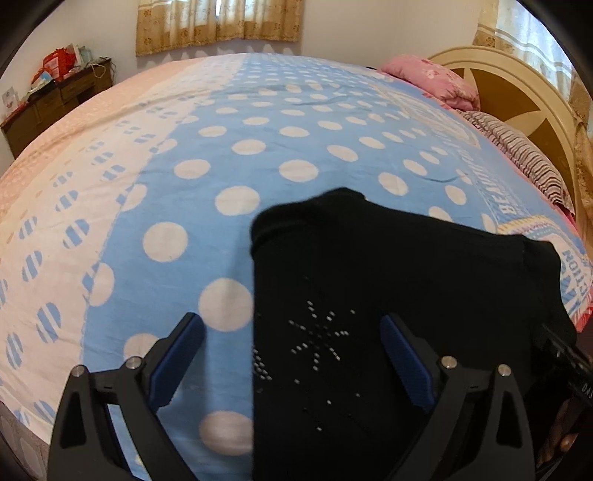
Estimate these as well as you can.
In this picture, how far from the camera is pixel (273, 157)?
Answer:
About 7.3 in.
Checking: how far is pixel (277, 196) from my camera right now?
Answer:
About 6.1 in.
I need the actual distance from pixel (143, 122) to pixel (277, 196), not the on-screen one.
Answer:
About 9.8 in.
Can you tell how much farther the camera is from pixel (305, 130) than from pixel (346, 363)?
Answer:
About 5.2 in.
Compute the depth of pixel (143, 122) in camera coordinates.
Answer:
About 8.9 in.
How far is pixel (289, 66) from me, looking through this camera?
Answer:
About 22.2 in.
